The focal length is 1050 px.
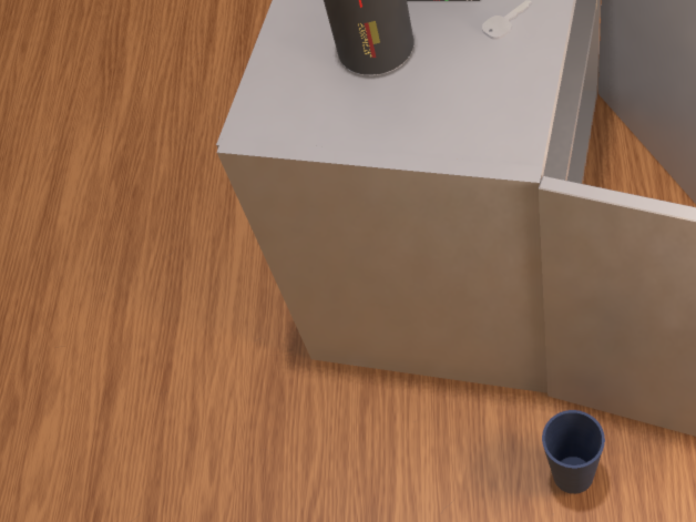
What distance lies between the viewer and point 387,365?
4.193 ft

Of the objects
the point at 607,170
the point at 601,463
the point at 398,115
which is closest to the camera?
the point at 398,115

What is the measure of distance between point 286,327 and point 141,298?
0.211m

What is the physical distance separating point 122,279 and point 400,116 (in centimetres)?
61.9

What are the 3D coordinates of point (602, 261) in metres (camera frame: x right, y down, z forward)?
(0.231, 0.000, 0.943)

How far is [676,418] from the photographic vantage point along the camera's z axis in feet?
3.777

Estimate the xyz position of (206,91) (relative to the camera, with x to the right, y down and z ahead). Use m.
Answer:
(-0.215, -0.258, 1.601)

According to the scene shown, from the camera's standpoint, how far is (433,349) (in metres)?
1.211

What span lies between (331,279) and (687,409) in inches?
16.19

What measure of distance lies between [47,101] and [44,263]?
30.8cm

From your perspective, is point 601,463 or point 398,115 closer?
point 398,115

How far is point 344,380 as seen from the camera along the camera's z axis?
1294mm

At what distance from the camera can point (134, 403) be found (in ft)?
4.364

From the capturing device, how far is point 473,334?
115.3 centimetres

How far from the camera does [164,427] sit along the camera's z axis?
1.305 m

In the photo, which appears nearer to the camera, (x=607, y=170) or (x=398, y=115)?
(x=398, y=115)

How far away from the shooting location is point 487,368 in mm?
1219
